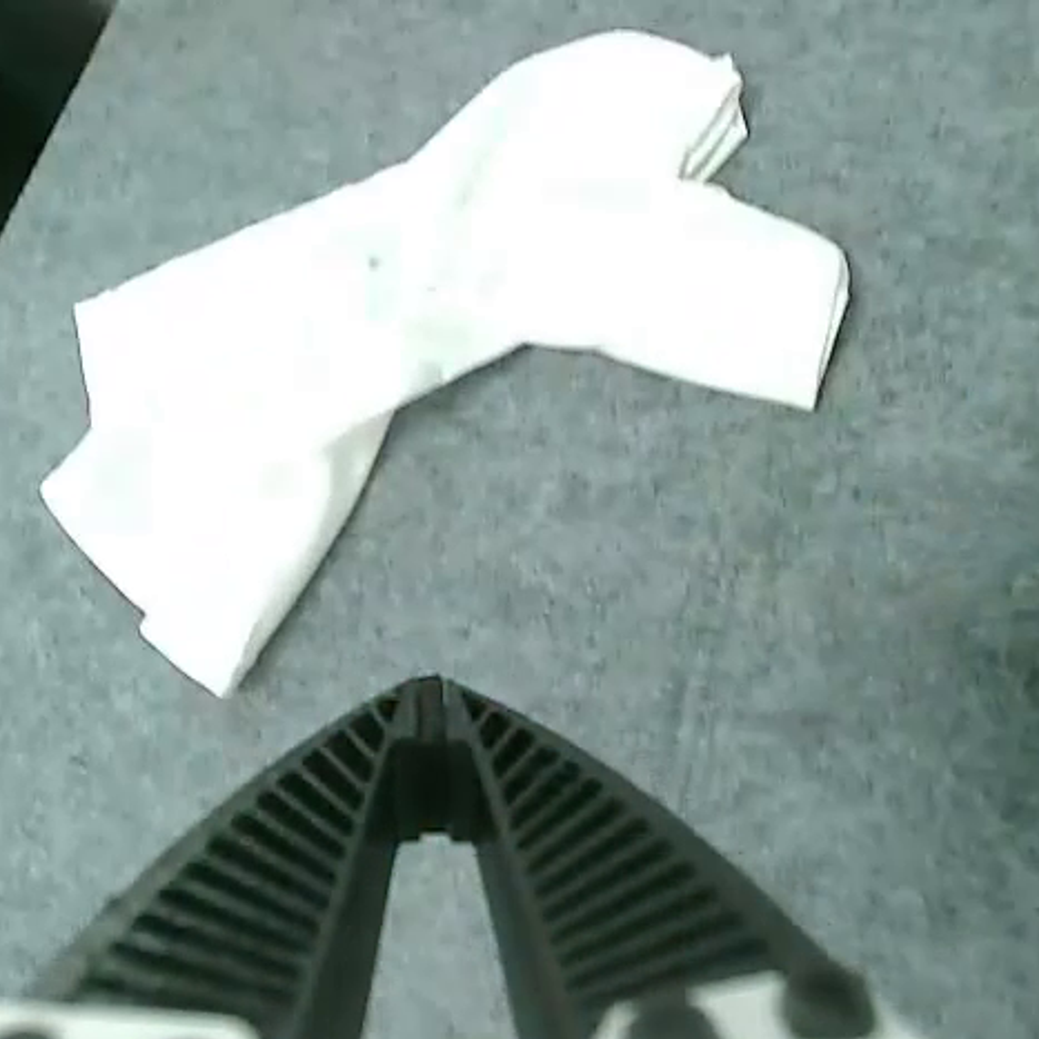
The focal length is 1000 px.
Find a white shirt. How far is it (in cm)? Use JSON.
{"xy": [443, 334], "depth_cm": 37.6}
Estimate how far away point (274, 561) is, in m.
0.36
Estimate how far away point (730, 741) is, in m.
0.32
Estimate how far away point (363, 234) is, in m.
0.42
